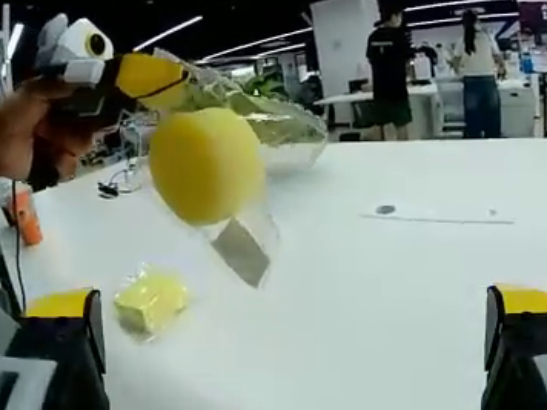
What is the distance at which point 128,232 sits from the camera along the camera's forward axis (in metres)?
0.743

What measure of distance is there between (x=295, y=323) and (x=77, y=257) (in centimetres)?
53.8

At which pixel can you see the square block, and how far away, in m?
(151, 300), 0.398 m

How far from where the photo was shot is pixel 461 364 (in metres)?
0.252

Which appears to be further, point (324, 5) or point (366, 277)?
point (324, 5)

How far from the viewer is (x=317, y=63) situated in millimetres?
5759

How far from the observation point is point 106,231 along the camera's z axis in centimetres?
77.0

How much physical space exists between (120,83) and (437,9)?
6805 millimetres

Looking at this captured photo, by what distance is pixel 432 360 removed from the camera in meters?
0.271

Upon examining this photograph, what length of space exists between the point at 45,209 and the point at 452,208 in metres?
1.366

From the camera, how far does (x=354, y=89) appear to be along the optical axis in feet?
16.095

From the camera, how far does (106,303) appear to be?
0.466 m

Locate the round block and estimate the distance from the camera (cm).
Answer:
(205, 163), 17.7 cm

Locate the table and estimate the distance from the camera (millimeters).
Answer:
(446, 295), 351 millimeters

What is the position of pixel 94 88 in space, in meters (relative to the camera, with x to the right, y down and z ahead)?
(-0.136, -0.081, 0.204)

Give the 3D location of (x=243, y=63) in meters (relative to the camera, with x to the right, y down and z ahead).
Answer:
(-0.570, -2.534, 5.437)

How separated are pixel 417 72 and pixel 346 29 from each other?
1592mm

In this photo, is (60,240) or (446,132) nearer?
(60,240)

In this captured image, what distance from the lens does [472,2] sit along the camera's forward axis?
14.160ft

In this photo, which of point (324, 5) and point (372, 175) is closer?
point (372, 175)
